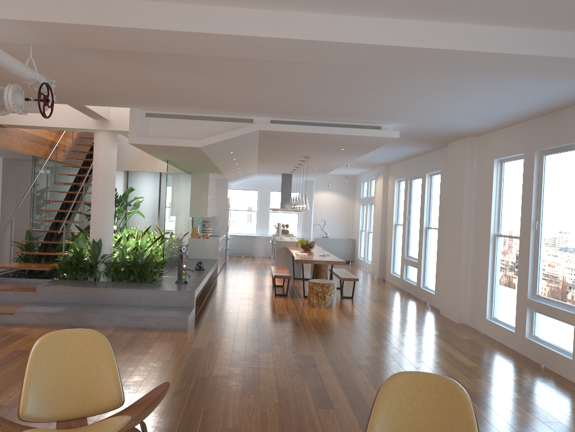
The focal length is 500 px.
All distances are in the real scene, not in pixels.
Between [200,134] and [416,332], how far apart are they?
382 cm

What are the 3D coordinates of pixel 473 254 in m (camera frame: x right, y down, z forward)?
(2.66, 0.55, 7.16)

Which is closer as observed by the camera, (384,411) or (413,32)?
(384,411)

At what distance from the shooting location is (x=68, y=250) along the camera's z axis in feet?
27.1

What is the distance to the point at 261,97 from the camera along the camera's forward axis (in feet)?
17.4

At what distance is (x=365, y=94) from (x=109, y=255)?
4.58m

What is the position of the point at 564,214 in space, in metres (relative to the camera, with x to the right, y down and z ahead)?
(2.89, -0.01, 5.24)

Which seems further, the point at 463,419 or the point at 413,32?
the point at 413,32

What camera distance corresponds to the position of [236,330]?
6292 mm

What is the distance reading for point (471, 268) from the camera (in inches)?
284

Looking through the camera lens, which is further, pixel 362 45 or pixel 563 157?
pixel 563 157

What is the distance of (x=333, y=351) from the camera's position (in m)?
5.55

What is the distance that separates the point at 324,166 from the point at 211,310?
4830 mm

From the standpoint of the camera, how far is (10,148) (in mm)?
7669

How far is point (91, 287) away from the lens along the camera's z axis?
6.73m

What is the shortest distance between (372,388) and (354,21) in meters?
3.03

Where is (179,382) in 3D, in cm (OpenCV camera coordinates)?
(-93, 144, 433)

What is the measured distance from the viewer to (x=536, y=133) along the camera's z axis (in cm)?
570

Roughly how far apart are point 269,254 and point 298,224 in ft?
4.47

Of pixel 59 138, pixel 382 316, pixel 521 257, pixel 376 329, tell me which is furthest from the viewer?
pixel 59 138

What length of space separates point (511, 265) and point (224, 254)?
850 cm

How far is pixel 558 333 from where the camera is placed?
5.24 meters

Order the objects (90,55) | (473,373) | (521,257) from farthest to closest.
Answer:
(521,257), (473,373), (90,55)
